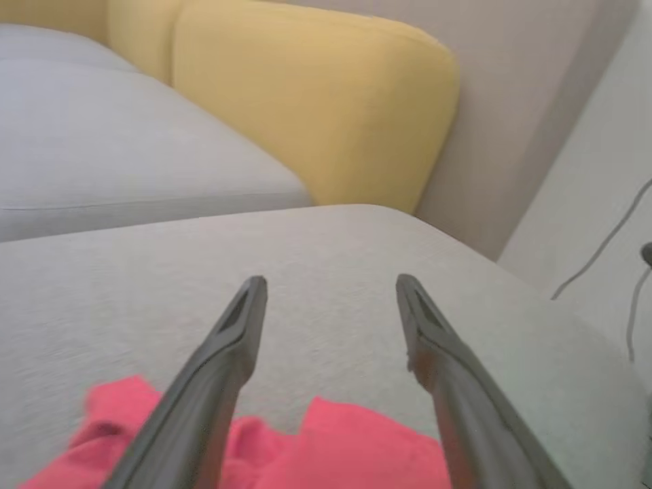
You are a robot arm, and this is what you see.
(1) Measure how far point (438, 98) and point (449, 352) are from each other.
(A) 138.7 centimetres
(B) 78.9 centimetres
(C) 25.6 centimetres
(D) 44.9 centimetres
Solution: (B)
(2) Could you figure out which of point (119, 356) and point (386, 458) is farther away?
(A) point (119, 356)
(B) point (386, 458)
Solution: (A)
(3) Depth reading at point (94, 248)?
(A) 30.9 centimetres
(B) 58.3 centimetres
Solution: (A)
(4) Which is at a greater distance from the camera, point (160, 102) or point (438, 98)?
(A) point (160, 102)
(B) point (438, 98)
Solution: (A)
